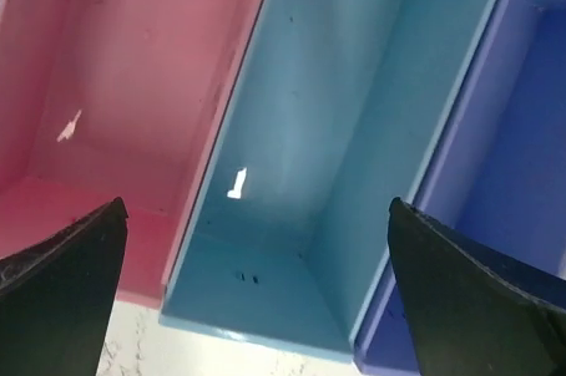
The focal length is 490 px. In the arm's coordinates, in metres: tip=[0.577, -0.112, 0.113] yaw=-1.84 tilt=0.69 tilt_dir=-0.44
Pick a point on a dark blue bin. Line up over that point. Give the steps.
Dark blue bin: at (565, 66)
Where the gripper would land: (230, 155)
Error right in the picture ≈ 0.147 m
Error up in the picture ≈ 0.043 m
Picture right, in the arm's axes = (cos(yaw), sin(yaw)) = (cos(-1.84), sin(-1.84)) = (-0.266, -0.964)
Picture up, in the arm's axes = (-sin(yaw), cos(yaw)) = (0.964, -0.266)
Move = error right × picture right + error up × picture up = 0.147 × (-0.266, -0.964) + 0.043 × (0.964, -0.266) = (0.002, -0.153) m
New position = tip + move = (0.577, -0.112) + (0.002, -0.153) = (0.579, -0.265) m
Distance to move = √(0.002² + (-0.153)²) = 0.153 m
Lined up before the move (within 0.02 m)? 0.153 ≥ 0.02, so no
